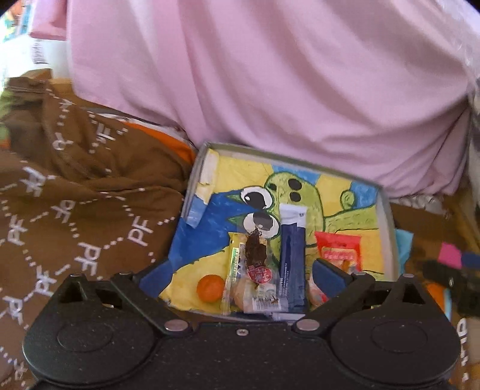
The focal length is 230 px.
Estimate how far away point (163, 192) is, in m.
0.26
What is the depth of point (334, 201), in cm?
37.7
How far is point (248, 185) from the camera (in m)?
0.36
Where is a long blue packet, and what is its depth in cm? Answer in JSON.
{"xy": [292, 261], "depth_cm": 29.9}
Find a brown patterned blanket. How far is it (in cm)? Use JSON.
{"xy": [75, 210], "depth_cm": 21.1}
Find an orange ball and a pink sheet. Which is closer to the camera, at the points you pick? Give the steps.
Orange ball: at (210, 288), depth ≈ 25.5 cm
Pink sheet: at (270, 75), depth ≈ 28.2 cm
Depths: 25.5 < 28.2
Closer to the camera: orange ball
